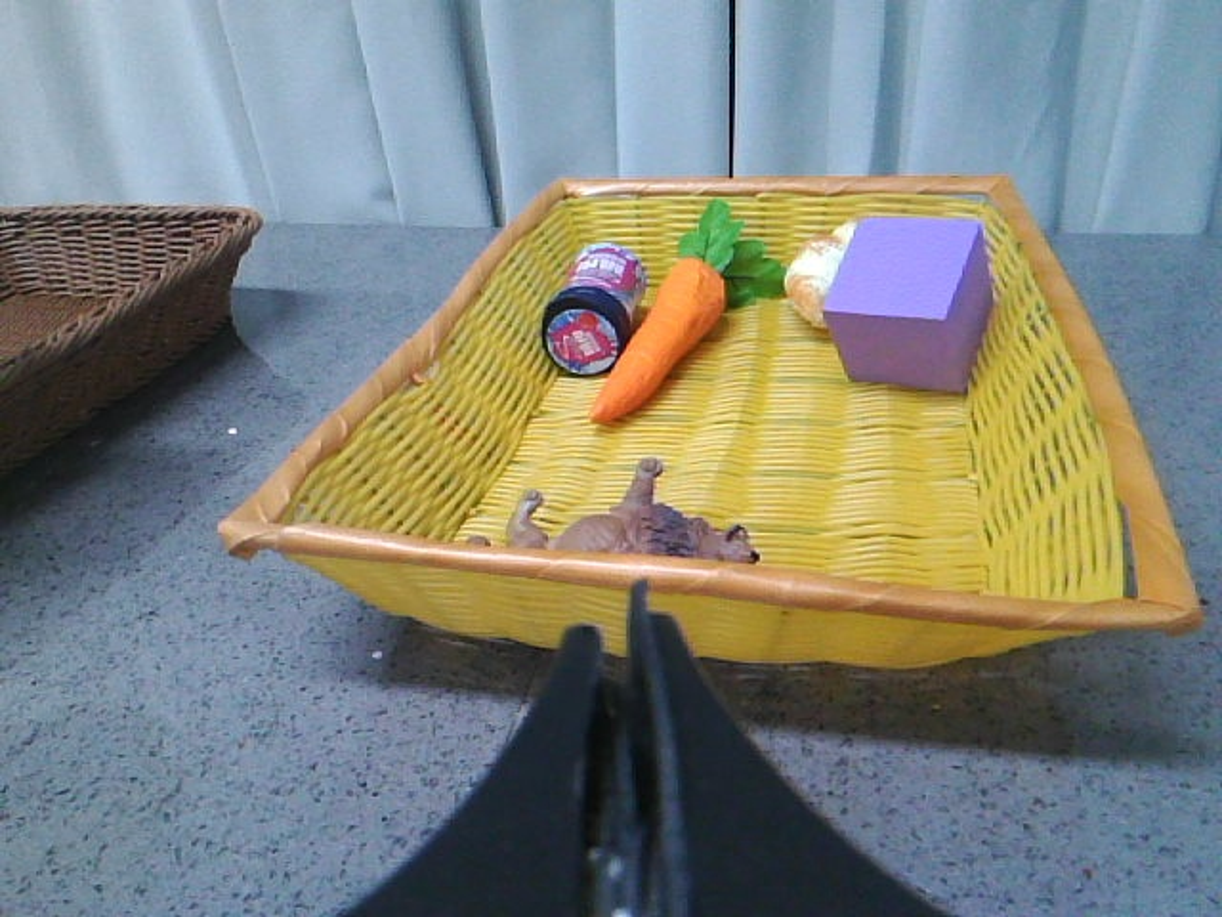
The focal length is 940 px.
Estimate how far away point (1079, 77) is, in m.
0.64
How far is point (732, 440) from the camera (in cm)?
45.7
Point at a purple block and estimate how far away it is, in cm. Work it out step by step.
Pixel: (909, 297)
Endpoints: (908, 218), (908, 386)
Apparent size = 386 - 218 = 168 px
True size: about 8.2 cm
Distance from the camera = focal length * true size / apparent size = 940 * 8.2 / 168 = 45.9 cm
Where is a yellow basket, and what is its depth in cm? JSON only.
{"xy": [930, 526], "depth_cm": 38.9}
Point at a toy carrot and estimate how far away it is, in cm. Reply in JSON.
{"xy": [722, 268], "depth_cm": 54.9}
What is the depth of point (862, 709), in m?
0.32
